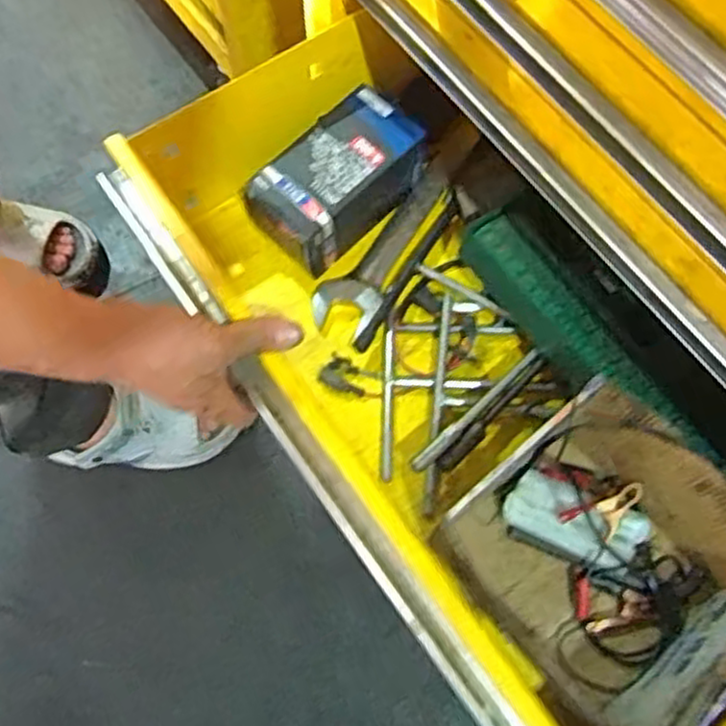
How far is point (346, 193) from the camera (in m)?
0.632
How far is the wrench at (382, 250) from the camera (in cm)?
68.7
